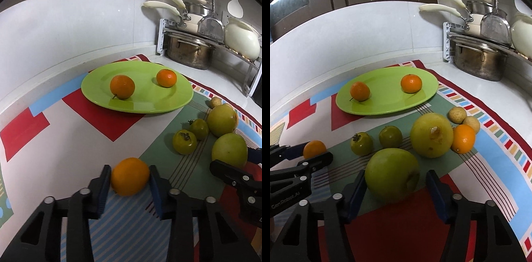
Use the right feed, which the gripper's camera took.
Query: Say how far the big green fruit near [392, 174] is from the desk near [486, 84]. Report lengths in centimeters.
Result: around 35.5 centimeters
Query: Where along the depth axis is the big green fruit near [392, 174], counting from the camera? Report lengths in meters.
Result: around 0.087 meters
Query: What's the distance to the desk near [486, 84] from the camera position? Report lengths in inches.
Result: around 10.9 inches
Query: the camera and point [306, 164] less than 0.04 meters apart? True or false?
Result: false
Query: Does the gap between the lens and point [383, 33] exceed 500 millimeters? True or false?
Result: false
